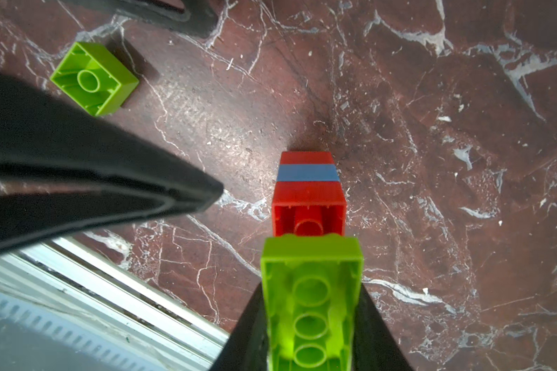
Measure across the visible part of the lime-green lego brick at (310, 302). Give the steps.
Real size ≈ 3.1 cm
Endpoints: (265, 302), (357, 302)
Size in pixels = 357 - 265 = 92 px
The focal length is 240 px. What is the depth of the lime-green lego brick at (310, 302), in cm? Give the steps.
Depth = focal length * real size / size in pixels = 240 * 3.1 / 92 = 8.1 cm
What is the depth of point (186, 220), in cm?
21.8
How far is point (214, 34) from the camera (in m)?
0.165
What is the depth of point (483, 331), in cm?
29.0
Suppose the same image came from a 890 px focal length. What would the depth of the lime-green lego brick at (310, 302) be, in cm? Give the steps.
Depth = focal length * real size / size in pixels = 890 * 3.1 / 92 = 30.0 cm
